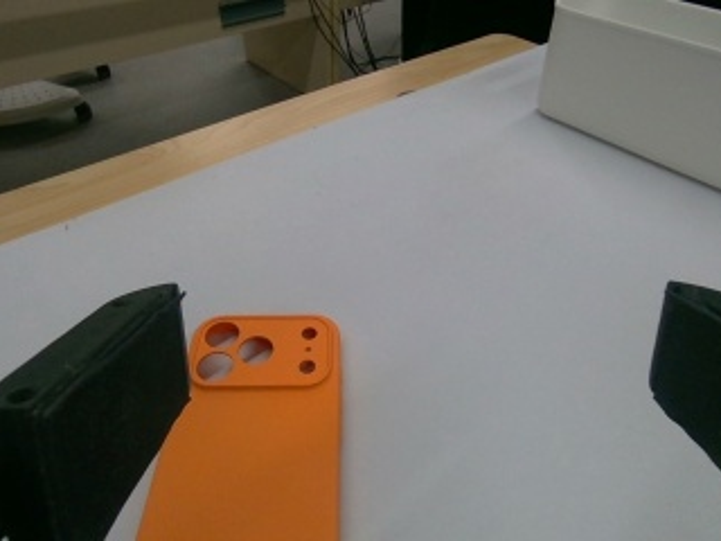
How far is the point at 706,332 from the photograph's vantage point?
6.8cm

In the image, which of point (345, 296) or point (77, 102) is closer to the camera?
point (345, 296)

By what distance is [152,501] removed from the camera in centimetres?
19.1

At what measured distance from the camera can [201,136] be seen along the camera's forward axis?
457mm

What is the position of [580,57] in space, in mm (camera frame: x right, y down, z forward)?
(180, -174, 395)

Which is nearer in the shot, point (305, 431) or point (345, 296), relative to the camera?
point (305, 431)

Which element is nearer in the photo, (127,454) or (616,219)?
(127,454)

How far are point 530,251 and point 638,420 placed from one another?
12.3 centimetres

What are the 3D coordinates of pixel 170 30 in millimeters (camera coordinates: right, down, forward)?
(-504, -635, 1294)

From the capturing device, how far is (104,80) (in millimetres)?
1888

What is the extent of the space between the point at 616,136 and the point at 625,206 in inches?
3.38

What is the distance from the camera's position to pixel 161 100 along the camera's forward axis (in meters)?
1.777

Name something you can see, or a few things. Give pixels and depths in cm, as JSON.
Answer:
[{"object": "case", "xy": [262, 440], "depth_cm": 20.9}]

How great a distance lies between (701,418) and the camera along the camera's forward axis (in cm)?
7.0

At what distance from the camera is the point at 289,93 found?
1.837 metres

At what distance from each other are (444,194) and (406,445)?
0.199 metres

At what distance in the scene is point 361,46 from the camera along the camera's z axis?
6.072 feet

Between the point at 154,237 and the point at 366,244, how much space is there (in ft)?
0.455
